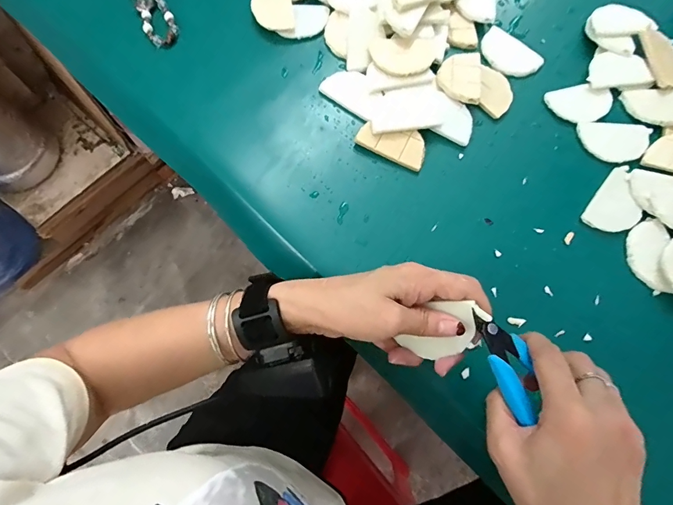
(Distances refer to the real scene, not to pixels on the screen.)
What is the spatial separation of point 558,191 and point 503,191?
0.054 meters

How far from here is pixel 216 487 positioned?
0.214 metres

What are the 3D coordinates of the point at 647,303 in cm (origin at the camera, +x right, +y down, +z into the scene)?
(28.0, 4.6, 34.5)

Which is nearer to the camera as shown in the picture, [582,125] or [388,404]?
[582,125]

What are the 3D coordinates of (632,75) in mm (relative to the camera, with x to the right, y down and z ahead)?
(312, -187, 404)

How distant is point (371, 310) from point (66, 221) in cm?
106.0

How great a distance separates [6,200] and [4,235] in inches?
4.01

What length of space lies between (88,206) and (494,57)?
3.429 feet

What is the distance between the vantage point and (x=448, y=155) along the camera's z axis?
1.259 ft

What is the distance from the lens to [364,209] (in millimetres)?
367

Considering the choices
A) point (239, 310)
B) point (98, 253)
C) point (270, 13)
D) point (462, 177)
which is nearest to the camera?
point (239, 310)

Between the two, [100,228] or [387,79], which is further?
[100,228]

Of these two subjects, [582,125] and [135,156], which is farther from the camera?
[135,156]

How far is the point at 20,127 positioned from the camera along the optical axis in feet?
3.008

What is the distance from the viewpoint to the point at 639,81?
404 millimetres

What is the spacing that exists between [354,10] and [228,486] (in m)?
0.444

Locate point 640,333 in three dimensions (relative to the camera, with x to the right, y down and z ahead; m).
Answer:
(0.268, 0.071, 0.338)

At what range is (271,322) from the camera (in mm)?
272

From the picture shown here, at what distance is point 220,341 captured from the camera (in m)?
0.284

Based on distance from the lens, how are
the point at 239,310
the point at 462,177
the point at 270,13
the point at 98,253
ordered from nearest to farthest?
the point at 239,310
the point at 462,177
the point at 270,13
the point at 98,253

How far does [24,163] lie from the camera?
94.4 centimetres

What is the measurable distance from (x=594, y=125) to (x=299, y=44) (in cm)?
32.1

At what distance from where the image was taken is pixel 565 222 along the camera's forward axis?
364 millimetres
